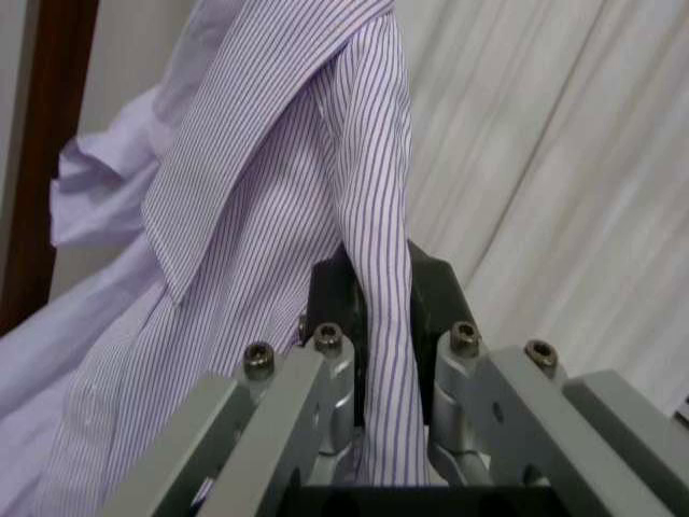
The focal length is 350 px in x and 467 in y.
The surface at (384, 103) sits 0.114 m from the camera.
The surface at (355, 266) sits 0.108 m from the camera.
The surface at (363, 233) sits 0.107 m from the camera.
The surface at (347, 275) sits 0.112 m from the camera.
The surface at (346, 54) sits 0.120 m from the camera.
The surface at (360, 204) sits 0.108 m from the camera.
